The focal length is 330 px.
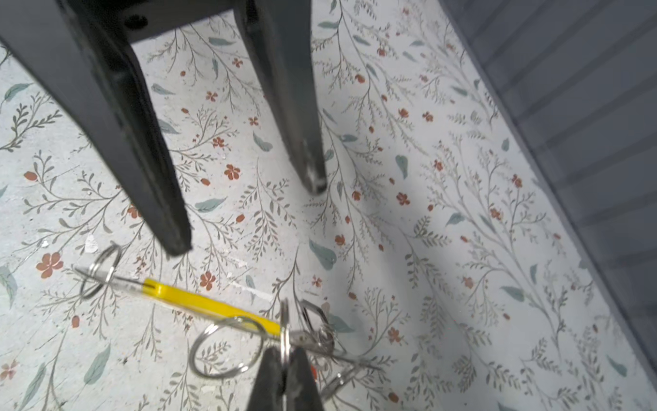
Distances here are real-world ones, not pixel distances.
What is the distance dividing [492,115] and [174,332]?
515 millimetres

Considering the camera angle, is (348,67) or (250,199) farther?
(348,67)

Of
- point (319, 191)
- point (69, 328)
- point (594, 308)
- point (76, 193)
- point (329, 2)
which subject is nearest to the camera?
point (319, 191)

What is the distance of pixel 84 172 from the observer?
0.268m

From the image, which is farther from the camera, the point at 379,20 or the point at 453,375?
the point at 379,20

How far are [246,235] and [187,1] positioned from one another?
0.228m

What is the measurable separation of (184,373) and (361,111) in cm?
33.7

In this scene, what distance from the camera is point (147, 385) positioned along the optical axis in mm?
236

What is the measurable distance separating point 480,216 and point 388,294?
17.2 centimetres

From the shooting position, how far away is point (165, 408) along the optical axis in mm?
236

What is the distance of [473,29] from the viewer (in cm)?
61.6

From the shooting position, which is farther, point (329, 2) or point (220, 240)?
point (329, 2)

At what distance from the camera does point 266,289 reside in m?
0.297

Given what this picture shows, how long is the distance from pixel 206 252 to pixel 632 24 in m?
0.558

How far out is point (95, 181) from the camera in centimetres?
26.9

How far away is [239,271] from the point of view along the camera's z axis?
0.293 meters

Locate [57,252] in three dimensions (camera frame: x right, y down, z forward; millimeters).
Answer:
(-219, 36, 240)

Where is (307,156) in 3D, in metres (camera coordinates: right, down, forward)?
(-0.006, -0.012, 0.081)

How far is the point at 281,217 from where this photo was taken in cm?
32.9

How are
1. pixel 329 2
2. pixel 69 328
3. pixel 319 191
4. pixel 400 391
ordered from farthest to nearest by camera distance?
pixel 329 2, pixel 400 391, pixel 69 328, pixel 319 191

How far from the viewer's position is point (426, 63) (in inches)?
20.63

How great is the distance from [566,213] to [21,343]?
2.130ft

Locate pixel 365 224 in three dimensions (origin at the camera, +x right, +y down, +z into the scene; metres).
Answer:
(0.037, 0.018, 0.365)
